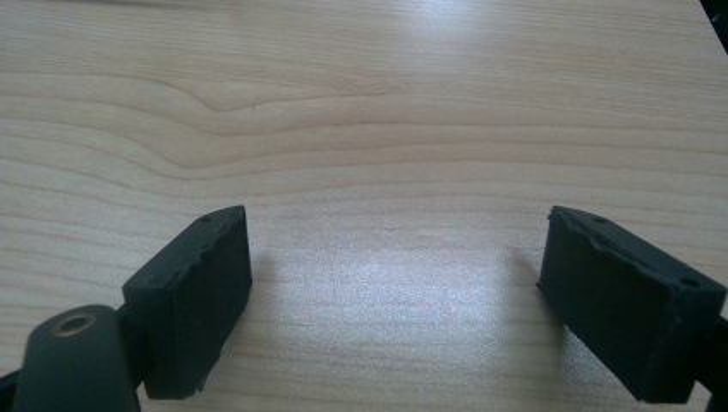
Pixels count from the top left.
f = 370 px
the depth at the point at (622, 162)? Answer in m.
Around 0.126 metres.
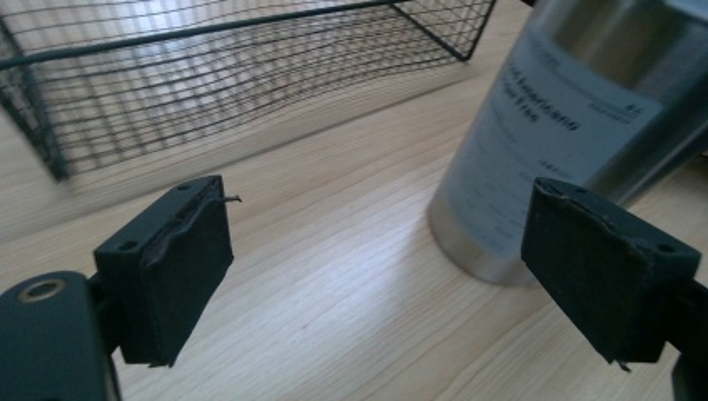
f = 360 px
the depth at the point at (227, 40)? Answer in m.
Around 0.344 metres.
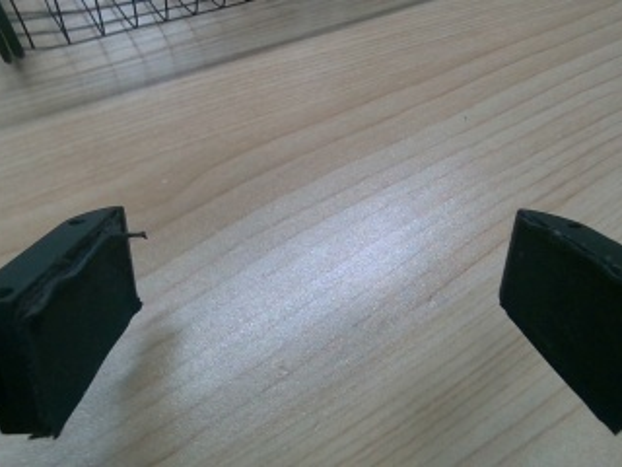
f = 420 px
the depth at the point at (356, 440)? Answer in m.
Around 0.114 metres.
